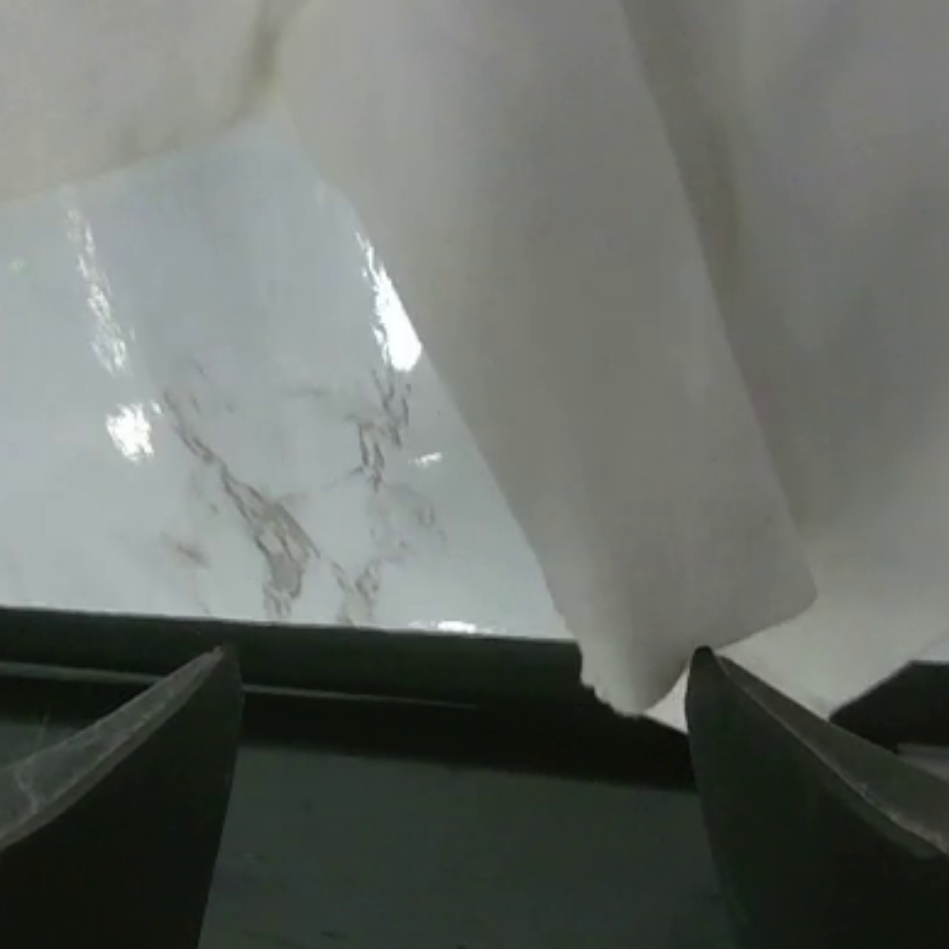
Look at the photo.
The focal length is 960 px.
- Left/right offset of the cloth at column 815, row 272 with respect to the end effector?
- Probably 0.053 m to the right.
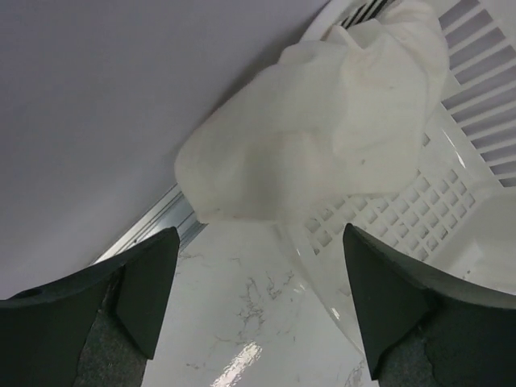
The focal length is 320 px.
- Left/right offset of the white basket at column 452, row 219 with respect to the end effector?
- Probably 0.258 m to the right.
